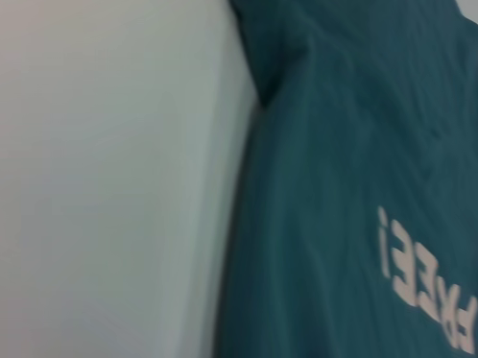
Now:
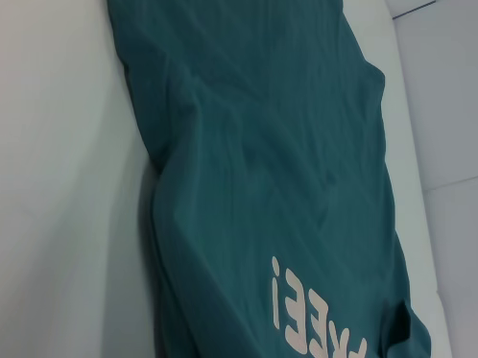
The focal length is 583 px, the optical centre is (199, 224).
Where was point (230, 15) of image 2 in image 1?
out of view
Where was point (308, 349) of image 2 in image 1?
[417, 302]
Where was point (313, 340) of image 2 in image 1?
[422, 293]
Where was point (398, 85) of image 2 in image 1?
out of view
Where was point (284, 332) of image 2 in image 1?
[392, 282]
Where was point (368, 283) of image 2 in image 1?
[474, 242]
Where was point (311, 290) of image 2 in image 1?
[419, 243]
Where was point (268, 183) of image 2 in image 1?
[373, 133]
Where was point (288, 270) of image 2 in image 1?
[395, 221]
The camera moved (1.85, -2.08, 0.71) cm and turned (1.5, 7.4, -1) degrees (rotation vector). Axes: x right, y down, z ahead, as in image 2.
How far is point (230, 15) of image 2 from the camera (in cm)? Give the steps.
Match in image 1: out of view, so can't triangulate
Depth by eye: about 41.0 cm
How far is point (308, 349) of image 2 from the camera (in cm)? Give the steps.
Match in image 1: (417, 302)
Lens distortion: small
Corrected for the turn = (417, 302) rotated by (-1.5, -7.4, 1) degrees = (334, 317)
Shift in y = 317 - 349 = -32 px
Pixels from centre = 317 - 224 = 93 px
Depth = (focal length * move down - pixels from centre * move ahead) / shift = (583 * (-2.08) - 93 * 0.71) / (-32) = (-1212.64 - 66.03) / (-32) = -1278.67 / (-32) = 40.0 cm
